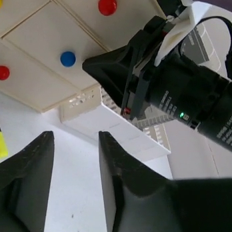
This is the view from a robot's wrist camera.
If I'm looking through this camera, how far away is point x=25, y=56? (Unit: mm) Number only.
303
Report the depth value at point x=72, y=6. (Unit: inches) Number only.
9.9
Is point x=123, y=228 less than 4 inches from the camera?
Yes.
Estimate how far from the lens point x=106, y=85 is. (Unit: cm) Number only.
31.4
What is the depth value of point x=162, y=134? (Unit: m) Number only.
0.702
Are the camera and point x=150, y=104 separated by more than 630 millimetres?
No.
